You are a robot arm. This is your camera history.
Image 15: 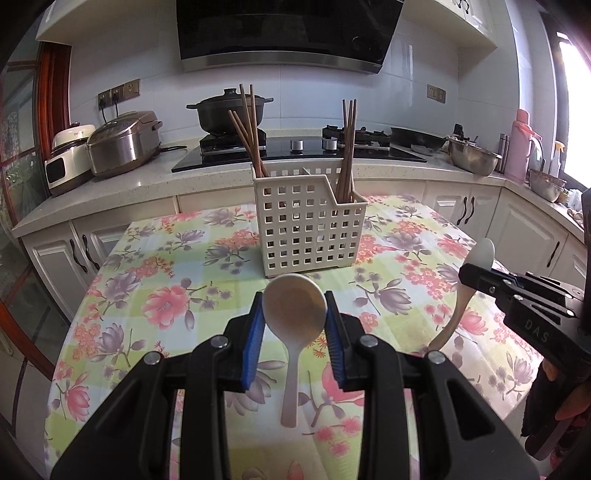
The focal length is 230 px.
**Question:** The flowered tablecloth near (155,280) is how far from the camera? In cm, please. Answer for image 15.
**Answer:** About 32 cm.

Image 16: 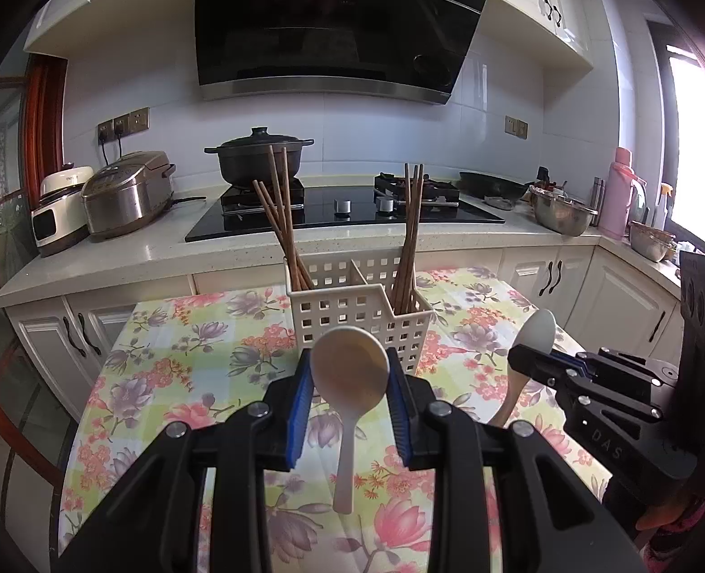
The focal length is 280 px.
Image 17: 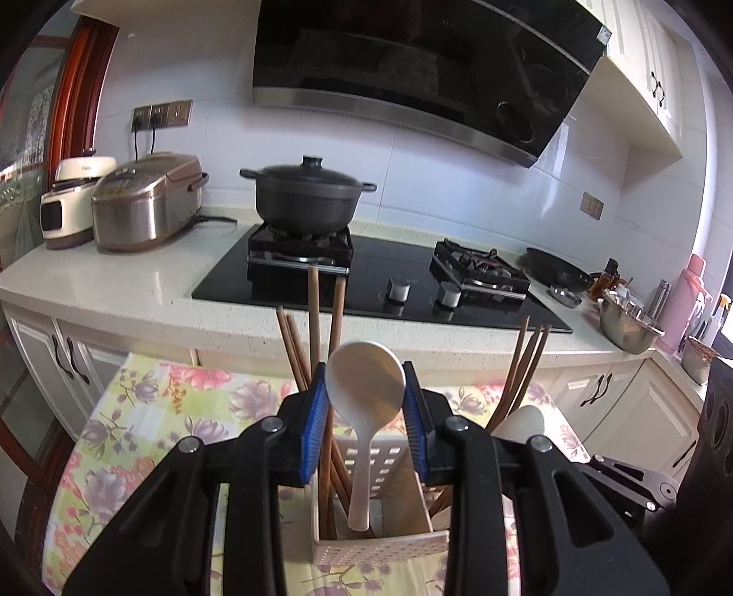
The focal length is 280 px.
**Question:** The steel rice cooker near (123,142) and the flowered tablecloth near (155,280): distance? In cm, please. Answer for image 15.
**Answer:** About 56 cm.

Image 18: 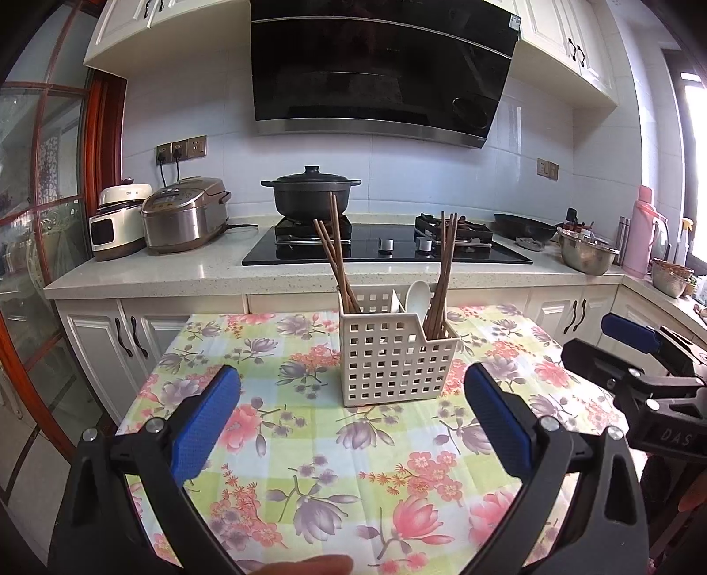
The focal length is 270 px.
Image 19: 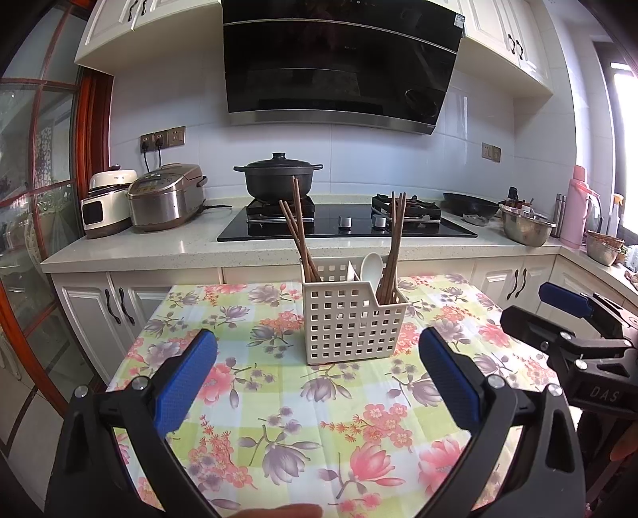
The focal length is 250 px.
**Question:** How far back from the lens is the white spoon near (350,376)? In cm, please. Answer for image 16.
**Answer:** About 11 cm.

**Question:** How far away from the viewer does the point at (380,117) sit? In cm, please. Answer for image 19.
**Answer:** About 89 cm.

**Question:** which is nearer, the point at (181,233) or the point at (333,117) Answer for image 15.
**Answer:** The point at (181,233).

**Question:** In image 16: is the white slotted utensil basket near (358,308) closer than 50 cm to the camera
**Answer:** Yes.

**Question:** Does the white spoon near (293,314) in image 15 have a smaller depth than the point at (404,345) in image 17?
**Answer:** Yes.

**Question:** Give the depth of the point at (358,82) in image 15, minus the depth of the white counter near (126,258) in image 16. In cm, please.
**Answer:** 49 cm.

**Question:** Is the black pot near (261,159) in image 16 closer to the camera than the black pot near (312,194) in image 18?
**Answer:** Yes.

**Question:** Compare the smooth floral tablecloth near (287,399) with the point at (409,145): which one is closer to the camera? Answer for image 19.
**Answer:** The smooth floral tablecloth near (287,399).

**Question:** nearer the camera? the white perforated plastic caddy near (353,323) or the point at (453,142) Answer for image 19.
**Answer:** The white perforated plastic caddy near (353,323).

